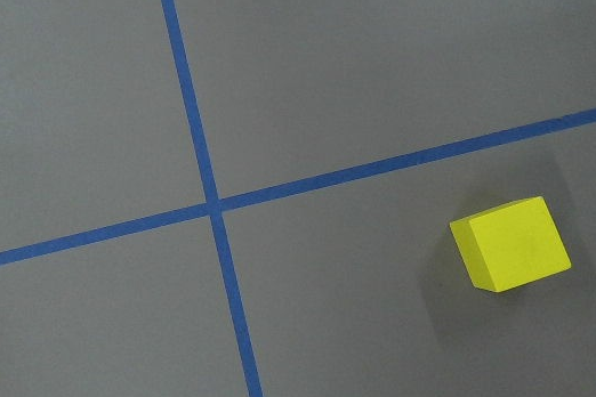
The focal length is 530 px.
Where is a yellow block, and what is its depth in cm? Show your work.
Position in the image: (509, 244)
Edges: (463, 261), (556, 229)
Apparent span = √((556 - 463)² + (261 - 229)²) = 98 px
Real span ≈ 6.5 cm
Depth = focal length · real span / apparent span = 530 · 6.5 / 98 = 35.2 cm
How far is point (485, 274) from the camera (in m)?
0.353
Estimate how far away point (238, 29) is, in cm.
42.6
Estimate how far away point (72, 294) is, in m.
0.416
